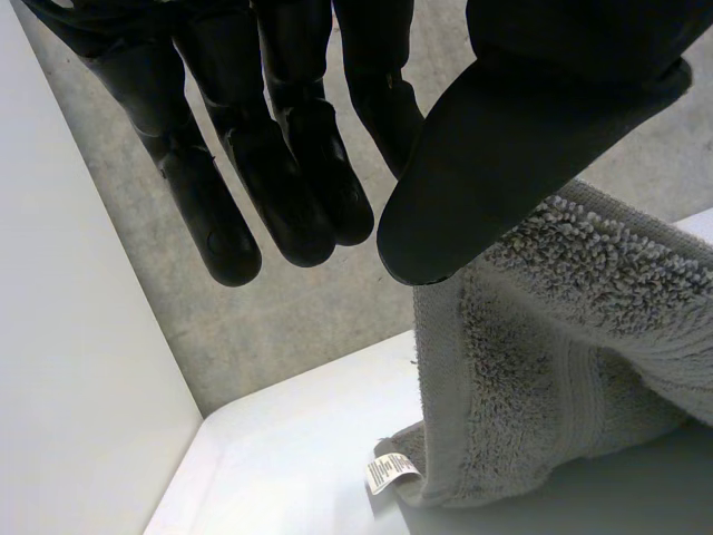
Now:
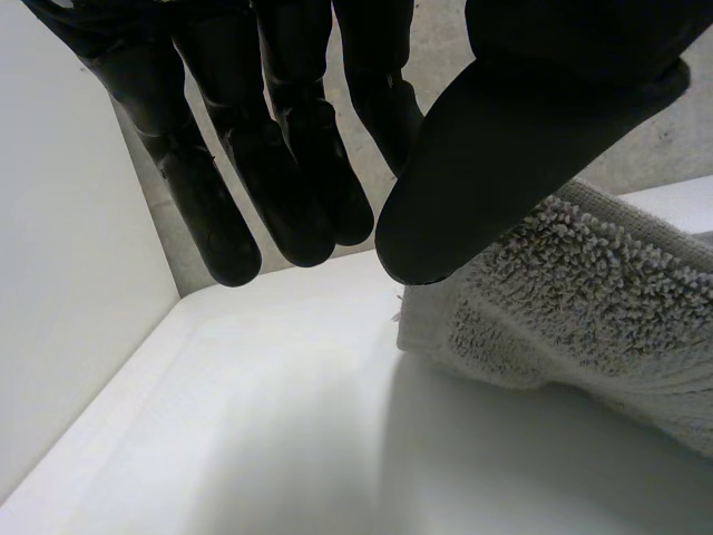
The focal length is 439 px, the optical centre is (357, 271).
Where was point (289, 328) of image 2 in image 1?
[307, 438]
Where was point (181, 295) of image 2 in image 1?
[203, 416]
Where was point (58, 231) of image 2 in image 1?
[97, 386]
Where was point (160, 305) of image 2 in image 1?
[187, 431]
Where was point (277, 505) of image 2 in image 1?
out of view
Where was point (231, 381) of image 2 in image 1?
[263, 501]
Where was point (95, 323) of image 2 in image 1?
[134, 463]
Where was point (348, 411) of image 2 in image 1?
[369, 517]
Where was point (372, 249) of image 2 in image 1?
[372, 344]
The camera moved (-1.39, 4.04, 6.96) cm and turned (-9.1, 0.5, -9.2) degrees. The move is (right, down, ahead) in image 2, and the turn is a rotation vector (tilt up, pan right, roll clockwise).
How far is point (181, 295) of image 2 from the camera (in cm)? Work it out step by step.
In image 1: (203, 416)
Lens distortion: small
With the camera's turn undone = (203, 416) rotated by (9.1, -0.5, 9.2) degrees = (189, 317)
Shift in y = 317 - 295 = 22 px
Pixels from centre = 317 - 271 = 46 px
Depth = (focal length * move down - pixels from centre * move ahead) / shift = (439 * 4.04 - 46 * 6.96) / 22 = (1773.56 - 320.16) / 22 = 1453.4 / 22 = 66.1 cm
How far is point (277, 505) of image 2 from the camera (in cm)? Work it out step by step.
In image 1: out of view, so can't triangulate
Estimated depth ~ 23.9 cm
